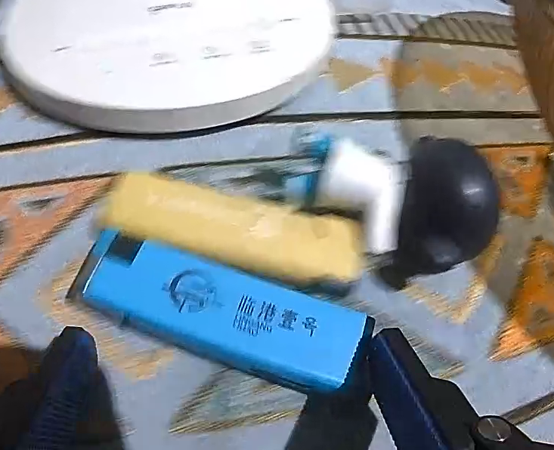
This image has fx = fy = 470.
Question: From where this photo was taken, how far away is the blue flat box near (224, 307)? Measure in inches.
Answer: approximately 4.7in

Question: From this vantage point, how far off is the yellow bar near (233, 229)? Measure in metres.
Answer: approximately 0.134m

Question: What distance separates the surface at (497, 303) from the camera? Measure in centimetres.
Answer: approximately 14.6cm

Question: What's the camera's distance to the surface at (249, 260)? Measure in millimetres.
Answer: approximately 131mm

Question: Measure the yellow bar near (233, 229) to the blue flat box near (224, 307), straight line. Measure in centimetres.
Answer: approximately 2.5cm

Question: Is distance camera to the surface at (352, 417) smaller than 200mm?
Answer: yes

